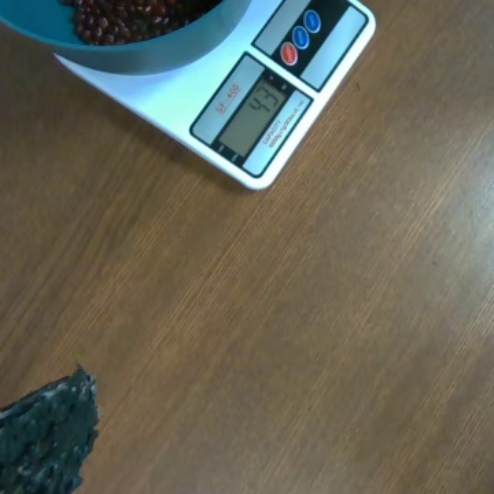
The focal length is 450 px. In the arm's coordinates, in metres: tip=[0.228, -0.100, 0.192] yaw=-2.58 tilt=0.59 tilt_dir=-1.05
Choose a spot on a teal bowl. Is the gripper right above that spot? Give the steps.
Teal bowl: pixel (146, 56)
Going straight down, the gripper lands at: (298, 340)
Gap right in the image ≈ -0.083 m
Gap up in the image ≈ 0.150 m
Image right, in the arm's axes = (cos(yaw), sin(yaw)) = (cos(-2.58), sin(-2.58)) = (-0.846, -0.533)
Image up, in the arm's axes = (-sin(yaw), cos(yaw)) = (0.533, -0.846)
Move = gap right * image right + gap up * image up = -0.083 * (-0.846, -0.533) + 0.150 * (0.533, -0.846) = (0.150, -0.083) m
New position = tip + move = (0.228, -0.100) + (0.150, -0.083) = (0.378, -0.183) m
Distance to move = sqrt(0.150^2 + (-0.083)^2) = 0.171 m
Lined up (within 0.02 m)? 0.171 >= 0.02, so no
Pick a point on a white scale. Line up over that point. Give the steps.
White scale: pixel (236, 103)
Going straight down, the gripper lands at: (298, 340)
Gap right in the image ≈ -0.044 m
Gap up in the image ≈ 0.155 m
Image right, in the arm's axes = (cos(yaw), sin(yaw)) = (cos(-2.58), sin(-2.58)) = (-0.846, -0.533)
Image up, in the arm's axes = (-sin(yaw), cos(yaw)) = (0.533, -0.846)
Move = gap right * image right + gap up * image up = -0.044 * (-0.846, -0.533) + 0.155 * (0.533, -0.846) = (0.120, -0.108) m
New position = tip + move = (0.228, -0.100) + (0.120, -0.108) = (0.348, -0.208) m
Distance to move = sqrt(0.120^2 + (-0.108)^2) = 0.161 m
Lined up already (within 0.02 m)? 0.161 >= 0.02, so no
